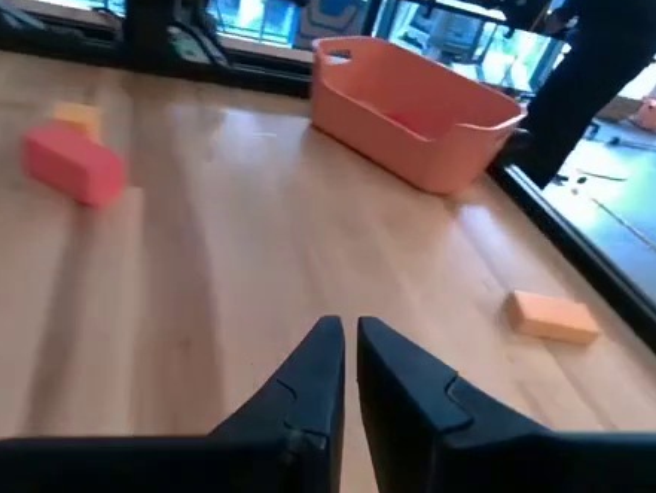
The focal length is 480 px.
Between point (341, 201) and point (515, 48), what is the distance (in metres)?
3.604

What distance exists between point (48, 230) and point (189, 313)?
10.6cm

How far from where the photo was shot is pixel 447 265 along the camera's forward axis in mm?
382

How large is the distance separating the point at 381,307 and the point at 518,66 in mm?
3758

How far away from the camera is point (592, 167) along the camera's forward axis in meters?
3.386

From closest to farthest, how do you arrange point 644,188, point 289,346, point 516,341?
point 289,346
point 516,341
point 644,188

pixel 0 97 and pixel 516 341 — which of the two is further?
pixel 0 97

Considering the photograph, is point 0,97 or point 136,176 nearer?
point 136,176

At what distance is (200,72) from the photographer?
525 mm

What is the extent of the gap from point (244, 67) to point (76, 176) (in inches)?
11.75

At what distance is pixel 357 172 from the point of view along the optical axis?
467 mm

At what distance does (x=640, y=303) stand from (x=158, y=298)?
362 millimetres

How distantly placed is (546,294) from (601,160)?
12.112 ft

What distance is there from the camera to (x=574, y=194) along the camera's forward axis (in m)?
2.952

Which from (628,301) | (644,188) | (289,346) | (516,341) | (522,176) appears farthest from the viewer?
(644,188)

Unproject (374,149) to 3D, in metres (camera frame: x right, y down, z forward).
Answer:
(0.044, -0.094, 0.476)

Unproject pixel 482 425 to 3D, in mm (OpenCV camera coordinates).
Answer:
(19, 22, 61)

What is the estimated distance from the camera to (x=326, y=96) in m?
0.481

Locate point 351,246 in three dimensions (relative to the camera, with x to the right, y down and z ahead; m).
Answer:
(0.018, 0.000, 0.367)

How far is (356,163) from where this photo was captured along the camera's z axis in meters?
0.480

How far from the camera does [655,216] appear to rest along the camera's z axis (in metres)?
3.011

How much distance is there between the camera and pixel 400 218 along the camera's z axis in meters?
0.421

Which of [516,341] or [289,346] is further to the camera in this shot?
[516,341]
